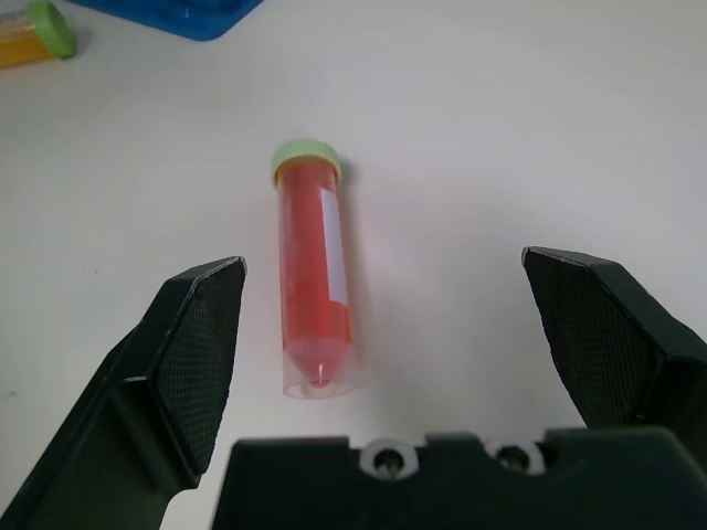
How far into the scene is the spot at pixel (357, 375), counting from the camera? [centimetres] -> 17.0 cm.
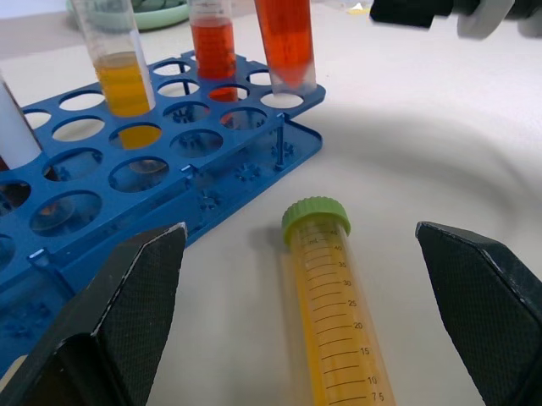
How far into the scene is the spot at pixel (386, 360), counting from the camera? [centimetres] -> 13.9 cm.
